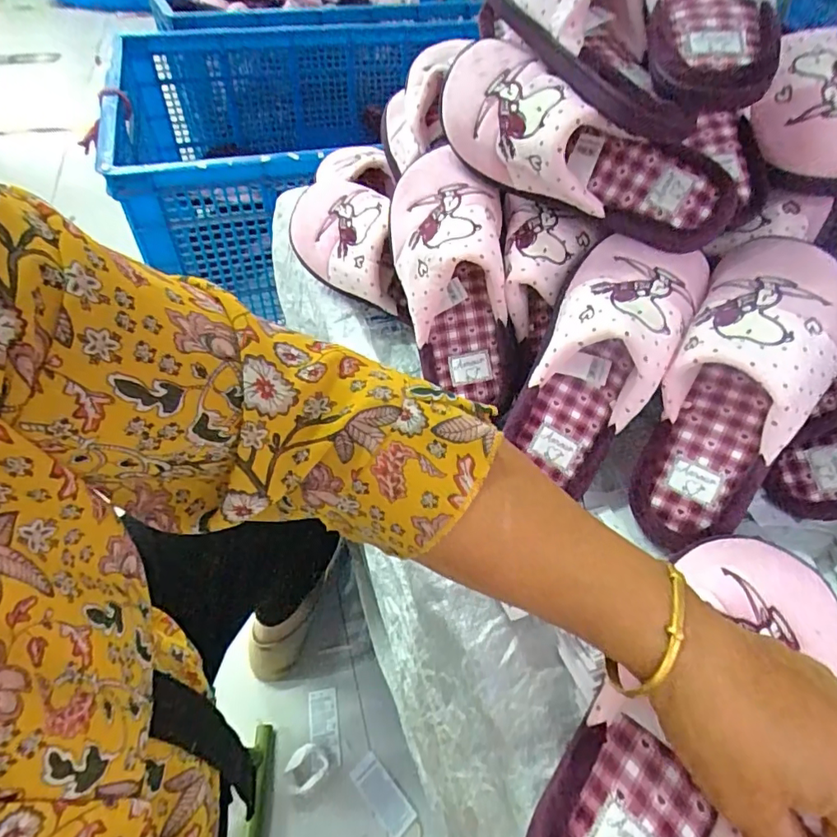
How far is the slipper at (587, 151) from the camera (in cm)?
41.7
